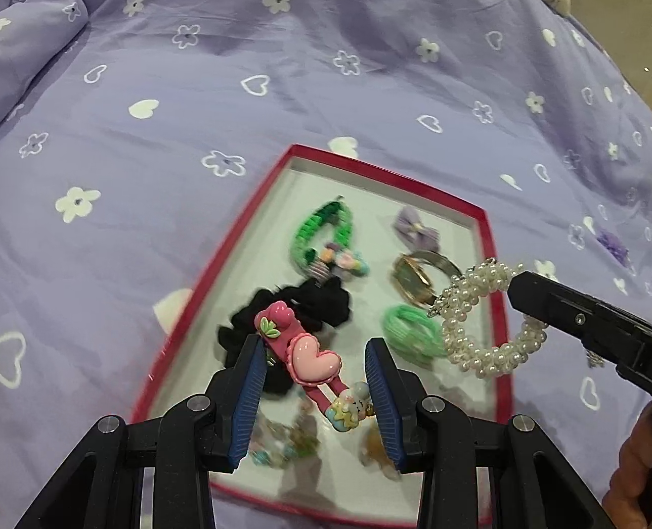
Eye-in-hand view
Tell me the distance from the viewpoint to the spot at (500, 43).
From the lens, the spot at (500, 43) is about 38.8 cm away.
What depth would a depth sensor at the camera report for the spot at (196, 432)?
From where the picture was taken, the spot at (196, 432) is about 6.5 cm away.
Report the depth value at the spot at (161, 314).
The estimated depth of the spot at (161, 314) from the camera is 17.9 cm.
